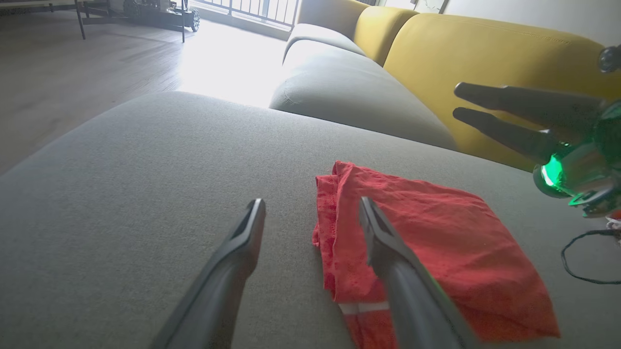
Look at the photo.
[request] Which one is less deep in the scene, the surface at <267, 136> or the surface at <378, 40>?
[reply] surface at <267, 136>
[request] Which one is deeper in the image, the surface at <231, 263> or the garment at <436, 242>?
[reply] garment at <436, 242>
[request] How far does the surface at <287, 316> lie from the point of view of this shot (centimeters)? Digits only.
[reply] 17
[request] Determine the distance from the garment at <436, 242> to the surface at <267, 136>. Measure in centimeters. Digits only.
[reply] 25
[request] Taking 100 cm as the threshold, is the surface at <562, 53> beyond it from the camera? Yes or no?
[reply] no
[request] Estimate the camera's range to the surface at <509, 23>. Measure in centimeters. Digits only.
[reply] 73
